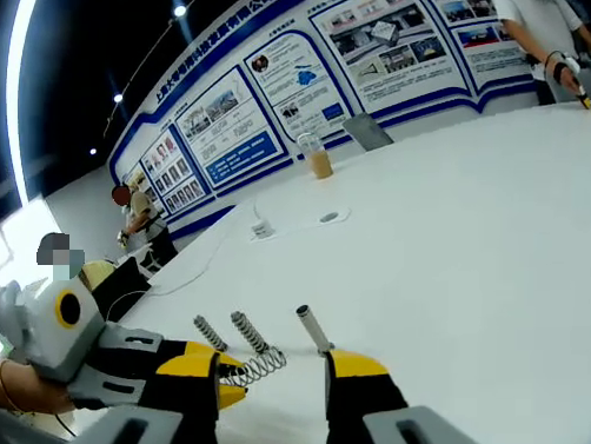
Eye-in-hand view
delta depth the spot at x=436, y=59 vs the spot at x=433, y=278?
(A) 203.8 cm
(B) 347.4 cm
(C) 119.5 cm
(C) 119.5 cm
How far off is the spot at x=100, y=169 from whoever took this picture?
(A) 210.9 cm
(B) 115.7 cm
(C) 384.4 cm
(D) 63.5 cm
(C) 384.4 cm
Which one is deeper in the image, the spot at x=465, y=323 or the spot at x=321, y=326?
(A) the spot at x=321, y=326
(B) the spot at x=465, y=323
(A) the spot at x=321, y=326
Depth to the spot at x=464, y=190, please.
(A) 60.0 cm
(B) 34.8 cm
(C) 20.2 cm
(B) 34.8 cm
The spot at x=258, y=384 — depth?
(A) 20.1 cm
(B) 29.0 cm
(A) 20.1 cm
